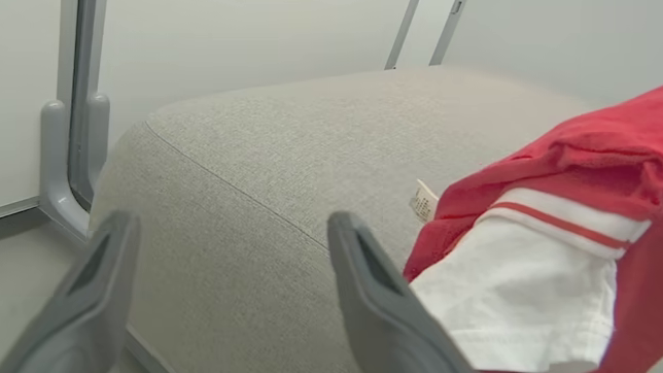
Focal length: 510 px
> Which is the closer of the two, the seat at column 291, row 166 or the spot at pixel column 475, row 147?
The seat at column 291, row 166.
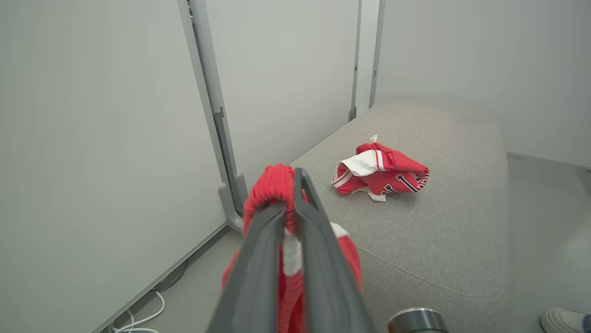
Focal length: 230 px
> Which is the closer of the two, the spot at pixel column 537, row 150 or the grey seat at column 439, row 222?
The grey seat at column 439, row 222.
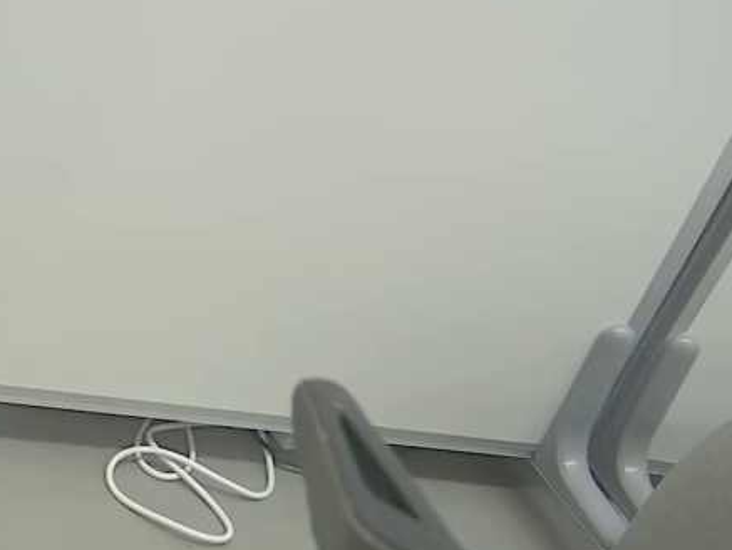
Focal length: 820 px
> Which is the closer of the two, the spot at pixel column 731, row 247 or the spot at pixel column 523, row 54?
The spot at pixel column 523, row 54.
